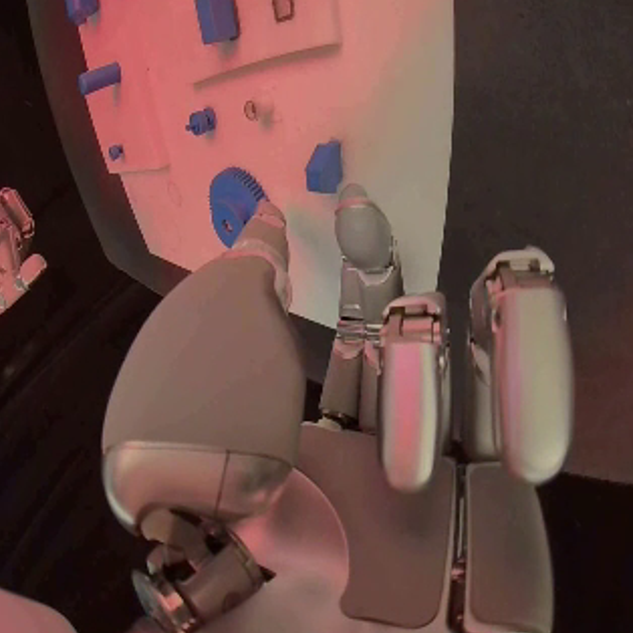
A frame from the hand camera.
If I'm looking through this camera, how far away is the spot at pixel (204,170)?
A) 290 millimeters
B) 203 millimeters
B
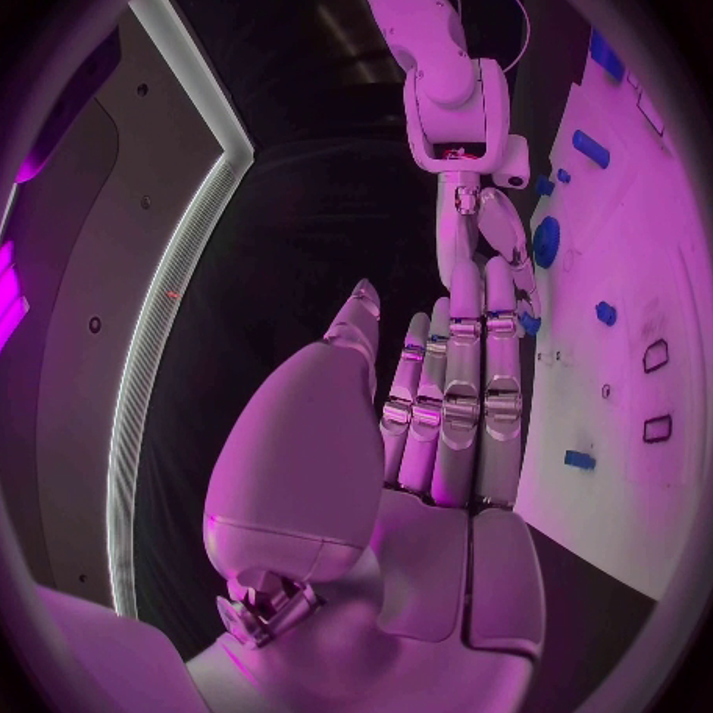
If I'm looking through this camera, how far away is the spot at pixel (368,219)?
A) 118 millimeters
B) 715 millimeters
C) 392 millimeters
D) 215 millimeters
B
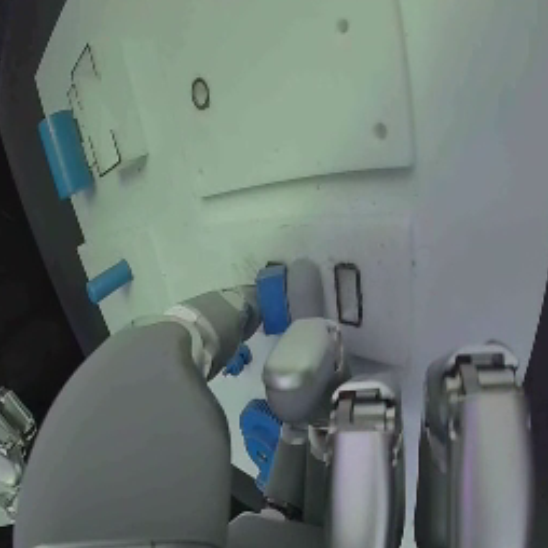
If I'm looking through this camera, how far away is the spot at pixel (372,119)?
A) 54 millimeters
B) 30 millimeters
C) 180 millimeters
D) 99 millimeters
D
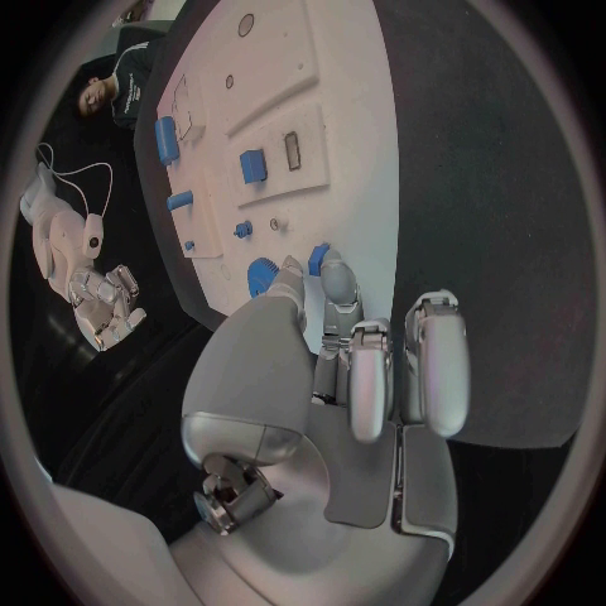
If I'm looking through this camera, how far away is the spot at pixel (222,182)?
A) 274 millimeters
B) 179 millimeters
B
